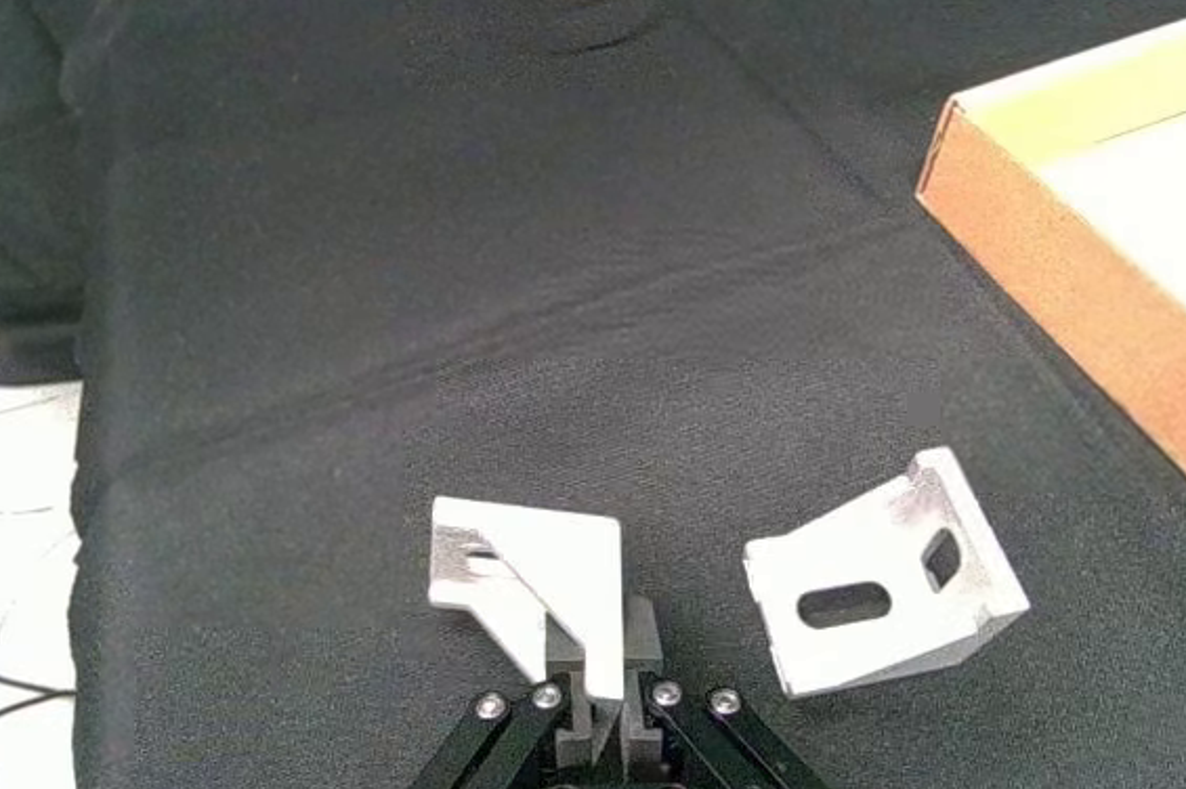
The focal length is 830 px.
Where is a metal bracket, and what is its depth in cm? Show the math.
Position in the image: (895, 586)
Endpoints: (772, 643), (991, 531)
Size in pixels = √((991 − 772)² + (643 − 531)²) = 246 px
Real size ≈ 5.3 cm
Distance = focal length × real size ÷ size in pixels = 830 × 5.3 ÷ 246 = 17.9 cm
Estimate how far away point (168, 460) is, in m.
0.23
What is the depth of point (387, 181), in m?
0.29
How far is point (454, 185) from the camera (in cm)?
29.1
